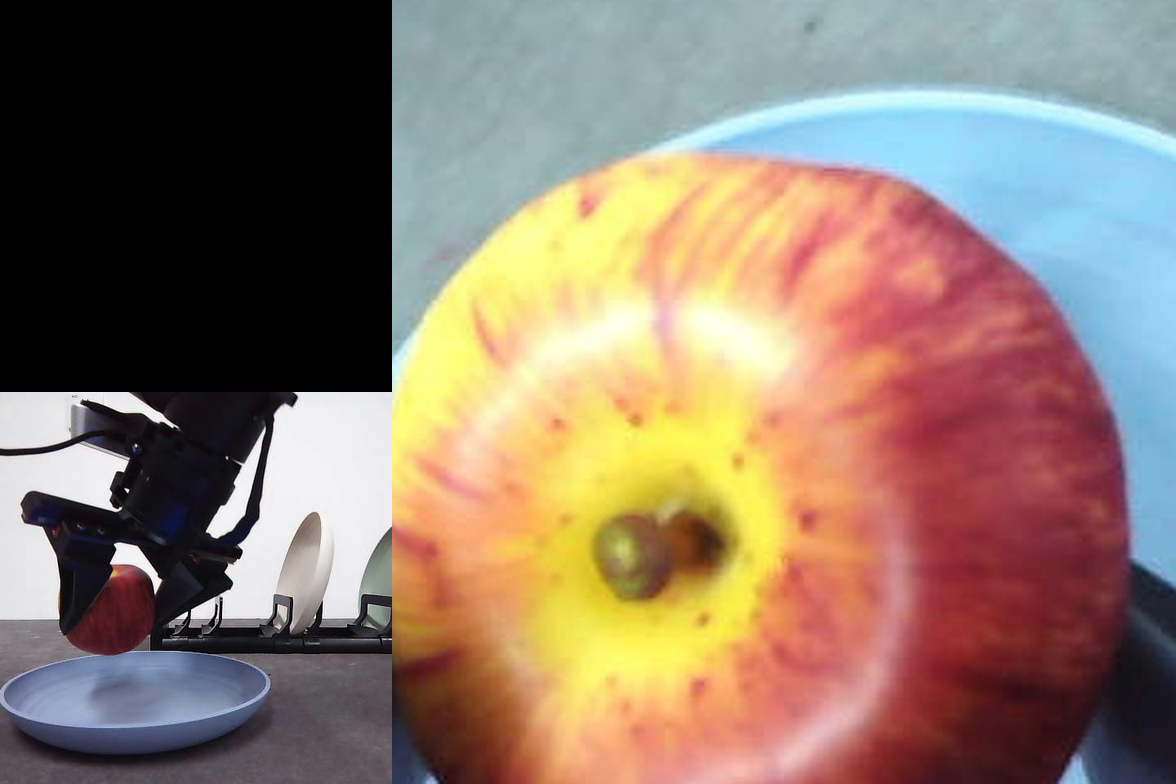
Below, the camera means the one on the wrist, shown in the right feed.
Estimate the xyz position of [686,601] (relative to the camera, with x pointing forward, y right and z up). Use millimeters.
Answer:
(100, -9, -19)

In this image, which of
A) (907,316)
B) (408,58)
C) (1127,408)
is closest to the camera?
(907,316)

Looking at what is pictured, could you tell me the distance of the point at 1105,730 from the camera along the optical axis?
0.119m

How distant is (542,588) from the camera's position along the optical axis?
0.102 metres

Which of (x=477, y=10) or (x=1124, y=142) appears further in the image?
(x=477, y=10)

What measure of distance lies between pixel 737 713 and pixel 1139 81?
166mm

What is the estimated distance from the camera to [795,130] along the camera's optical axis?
0.657 feet

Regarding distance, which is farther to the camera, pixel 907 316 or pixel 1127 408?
pixel 1127 408

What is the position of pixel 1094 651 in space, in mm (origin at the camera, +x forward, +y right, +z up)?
(101, 28, -23)

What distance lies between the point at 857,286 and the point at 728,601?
1.17 inches

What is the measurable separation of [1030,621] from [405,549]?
0.190ft

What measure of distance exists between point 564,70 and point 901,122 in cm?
7.2

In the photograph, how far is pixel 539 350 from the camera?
10.2cm

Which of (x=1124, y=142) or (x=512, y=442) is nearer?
(x=512, y=442)

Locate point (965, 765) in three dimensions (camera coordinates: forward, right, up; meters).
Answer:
(0.097, 0.015, -0.032)

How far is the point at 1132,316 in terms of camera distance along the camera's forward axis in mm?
207

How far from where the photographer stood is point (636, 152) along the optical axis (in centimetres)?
22.0

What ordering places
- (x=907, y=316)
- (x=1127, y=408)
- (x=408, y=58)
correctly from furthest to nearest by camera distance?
(x=408, y=58), (x=1127, y=408), (x=907, y=316)

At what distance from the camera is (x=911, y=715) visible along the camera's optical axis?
0.312 feet

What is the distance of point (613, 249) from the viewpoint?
0.103m

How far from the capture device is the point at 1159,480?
0.656 ft

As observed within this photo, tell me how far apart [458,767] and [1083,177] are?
0.506 feet

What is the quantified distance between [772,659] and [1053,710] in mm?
25
